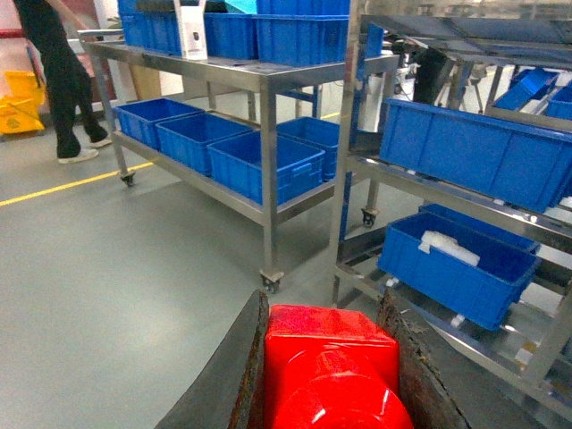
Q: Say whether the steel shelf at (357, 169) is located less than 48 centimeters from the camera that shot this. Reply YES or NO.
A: NO
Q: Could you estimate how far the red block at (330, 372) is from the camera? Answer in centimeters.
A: 7.3 centimeters
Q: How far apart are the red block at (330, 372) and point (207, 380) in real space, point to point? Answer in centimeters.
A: 2.5 centimeters
